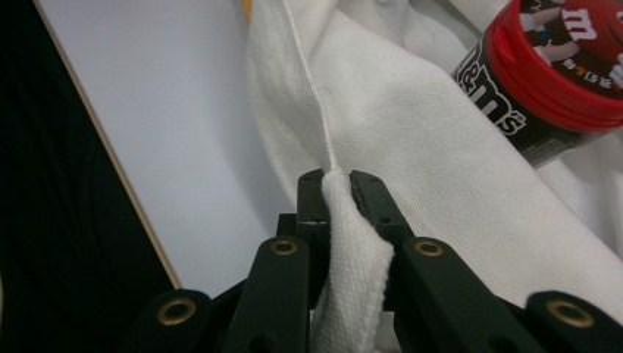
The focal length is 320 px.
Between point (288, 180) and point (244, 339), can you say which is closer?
point (244, 339)

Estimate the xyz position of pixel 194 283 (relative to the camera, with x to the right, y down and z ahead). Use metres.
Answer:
(-0.051, 0.047, 0.141)

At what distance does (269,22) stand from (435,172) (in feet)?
0.24

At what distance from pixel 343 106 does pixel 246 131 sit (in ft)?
0.26

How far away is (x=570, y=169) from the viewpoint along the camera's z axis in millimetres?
176

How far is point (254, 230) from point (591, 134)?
139 millimetres

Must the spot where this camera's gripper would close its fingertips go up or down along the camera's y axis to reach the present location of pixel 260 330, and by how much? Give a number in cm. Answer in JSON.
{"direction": "down", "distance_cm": 1.7}

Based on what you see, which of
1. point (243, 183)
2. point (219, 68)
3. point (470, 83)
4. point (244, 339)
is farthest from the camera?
point (219, 68)

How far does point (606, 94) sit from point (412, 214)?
7.5cm

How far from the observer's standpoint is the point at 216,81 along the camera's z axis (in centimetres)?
17.7

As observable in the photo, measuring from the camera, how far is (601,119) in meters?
0.11

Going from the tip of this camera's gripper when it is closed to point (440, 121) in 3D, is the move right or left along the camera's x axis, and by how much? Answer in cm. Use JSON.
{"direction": "right", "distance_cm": 3.1}

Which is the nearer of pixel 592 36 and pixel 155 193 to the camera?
pixel 592 36

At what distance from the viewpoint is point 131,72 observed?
173 millimetres

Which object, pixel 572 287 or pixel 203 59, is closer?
pixel 572 287

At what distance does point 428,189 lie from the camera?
97 mm

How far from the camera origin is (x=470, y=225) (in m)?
0.10

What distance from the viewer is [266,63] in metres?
0.10

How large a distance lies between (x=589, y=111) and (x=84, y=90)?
223mm

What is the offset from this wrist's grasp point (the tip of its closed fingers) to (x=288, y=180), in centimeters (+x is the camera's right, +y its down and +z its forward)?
(-1.7, -0.5, 0.1)

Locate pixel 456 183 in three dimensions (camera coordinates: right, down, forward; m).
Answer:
(0.044, 0.002, 0.096)

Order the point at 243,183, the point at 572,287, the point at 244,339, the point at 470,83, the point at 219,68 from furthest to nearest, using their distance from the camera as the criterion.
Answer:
the point at 219,68, the point at 243,183, the point at 470,83, the point at 572,287, the point at 244,339

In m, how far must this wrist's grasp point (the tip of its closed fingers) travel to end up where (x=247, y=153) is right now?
0.07

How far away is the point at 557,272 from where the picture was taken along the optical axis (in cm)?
9.2

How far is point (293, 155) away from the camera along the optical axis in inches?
4.41

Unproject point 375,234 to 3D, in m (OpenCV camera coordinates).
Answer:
(0.015, 0.013, 0.074)

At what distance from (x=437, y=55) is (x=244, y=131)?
4.93 inches
